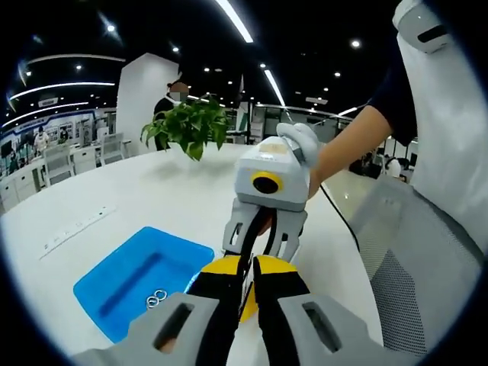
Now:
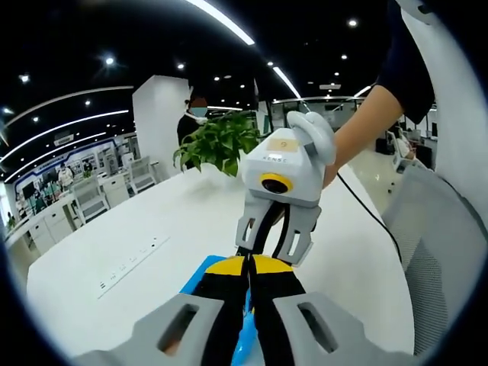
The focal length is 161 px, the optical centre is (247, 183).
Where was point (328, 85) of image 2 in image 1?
[314, 99]
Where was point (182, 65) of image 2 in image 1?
[177, 49]
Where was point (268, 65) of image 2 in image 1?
[261, 66]
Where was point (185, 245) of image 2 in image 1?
[131, 217]
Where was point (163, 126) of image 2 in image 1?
[143, 106]
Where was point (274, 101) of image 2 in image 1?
[258, 103]
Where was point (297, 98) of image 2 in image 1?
[281, 106]
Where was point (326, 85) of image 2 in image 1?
[313, 98]
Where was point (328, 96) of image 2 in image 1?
[312, 109]
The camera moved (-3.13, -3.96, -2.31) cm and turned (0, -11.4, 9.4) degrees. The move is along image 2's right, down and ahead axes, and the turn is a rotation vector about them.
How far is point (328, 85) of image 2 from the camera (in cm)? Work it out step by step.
Match in image 1: (314, 99)
Lens distortion: too large to triangulate
Depth by eye ≈ 439.2 cm
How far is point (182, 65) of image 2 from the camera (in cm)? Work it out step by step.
Match in image 1: (177, 49)
Lens distortion: too large to triangulate
Depth by eye ≈ 267.6 cm
